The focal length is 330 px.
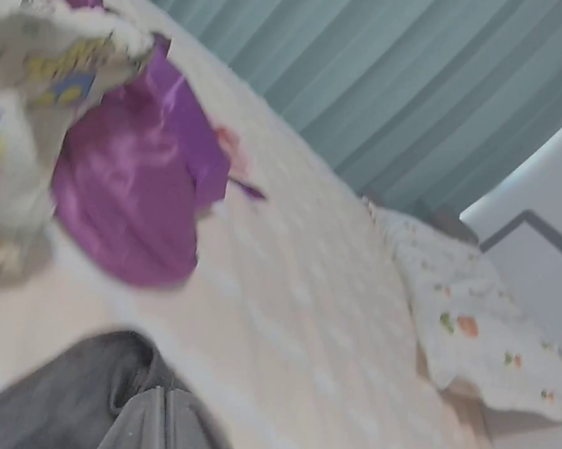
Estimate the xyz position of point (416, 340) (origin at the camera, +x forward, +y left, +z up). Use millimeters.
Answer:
(555, -238, -191)

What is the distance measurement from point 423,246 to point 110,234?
875mm

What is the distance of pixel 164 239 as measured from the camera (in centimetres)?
16.4

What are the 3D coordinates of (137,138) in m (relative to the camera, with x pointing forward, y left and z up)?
(0.170, 0.079, 0.050)

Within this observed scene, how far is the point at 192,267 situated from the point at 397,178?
4.630 ft

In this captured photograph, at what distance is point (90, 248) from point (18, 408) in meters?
0.087

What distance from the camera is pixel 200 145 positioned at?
0.715ft

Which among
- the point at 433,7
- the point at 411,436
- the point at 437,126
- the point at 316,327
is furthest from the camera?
the point at 437,126

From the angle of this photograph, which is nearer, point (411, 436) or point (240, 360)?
point (240, 360)

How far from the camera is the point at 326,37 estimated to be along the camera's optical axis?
1.230m

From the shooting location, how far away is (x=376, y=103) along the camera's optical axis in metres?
1.325

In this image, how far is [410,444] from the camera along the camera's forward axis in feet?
1.085

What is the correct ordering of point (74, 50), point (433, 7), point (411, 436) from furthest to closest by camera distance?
point (433, 7), point (411, 436), point (74, 50)

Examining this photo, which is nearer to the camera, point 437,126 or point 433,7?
point 433,7

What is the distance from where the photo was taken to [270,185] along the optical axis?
1.518 ft

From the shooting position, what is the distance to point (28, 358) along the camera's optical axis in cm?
9.4

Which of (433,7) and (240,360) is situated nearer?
(240,360)

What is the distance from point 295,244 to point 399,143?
1.162 metres

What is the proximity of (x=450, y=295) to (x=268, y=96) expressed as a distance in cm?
101.8

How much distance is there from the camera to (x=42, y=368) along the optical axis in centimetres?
9.0

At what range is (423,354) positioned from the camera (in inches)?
21.27

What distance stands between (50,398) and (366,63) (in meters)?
1.429

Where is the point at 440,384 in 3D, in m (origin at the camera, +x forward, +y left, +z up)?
(0.485, -0.261, -0.238)
